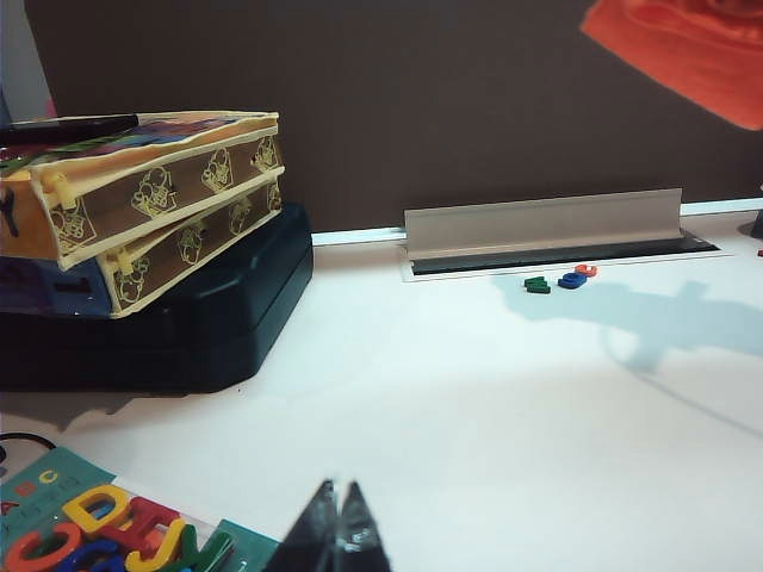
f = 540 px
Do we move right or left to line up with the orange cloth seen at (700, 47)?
right

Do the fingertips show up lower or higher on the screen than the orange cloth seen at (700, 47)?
lower

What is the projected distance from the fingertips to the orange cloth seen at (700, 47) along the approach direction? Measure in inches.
13.8 in

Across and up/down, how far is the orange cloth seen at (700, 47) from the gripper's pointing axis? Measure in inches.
8.7 in right, then 1.7 in up

